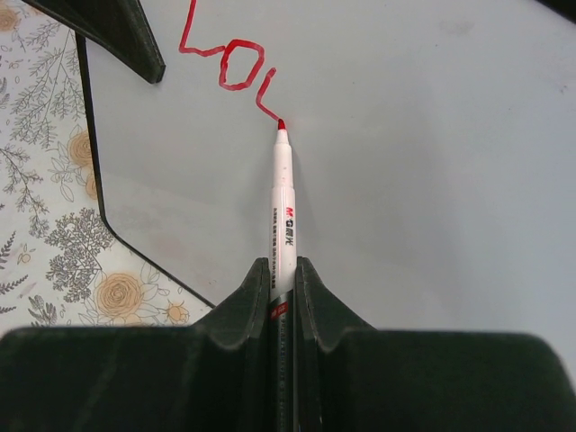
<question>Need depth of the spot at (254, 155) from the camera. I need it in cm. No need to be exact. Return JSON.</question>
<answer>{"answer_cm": 17}</answer>
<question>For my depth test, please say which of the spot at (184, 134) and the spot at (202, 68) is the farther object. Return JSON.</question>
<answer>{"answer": "spot at (184, 134)"}</answer>
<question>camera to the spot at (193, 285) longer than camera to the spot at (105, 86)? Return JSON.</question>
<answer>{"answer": true}</answer>
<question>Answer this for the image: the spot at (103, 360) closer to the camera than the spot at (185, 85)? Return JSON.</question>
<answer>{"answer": true}</answer>
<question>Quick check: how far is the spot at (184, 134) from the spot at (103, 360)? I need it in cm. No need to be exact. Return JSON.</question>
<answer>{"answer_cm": 17}</answer>
